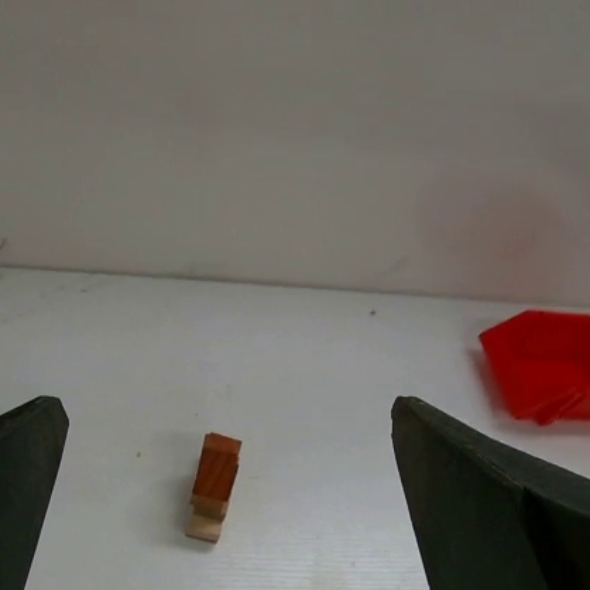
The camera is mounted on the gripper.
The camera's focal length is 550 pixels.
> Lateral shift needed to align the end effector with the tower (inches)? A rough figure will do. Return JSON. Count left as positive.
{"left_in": 1}
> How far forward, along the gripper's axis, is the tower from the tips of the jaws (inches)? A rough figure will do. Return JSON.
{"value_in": 5}
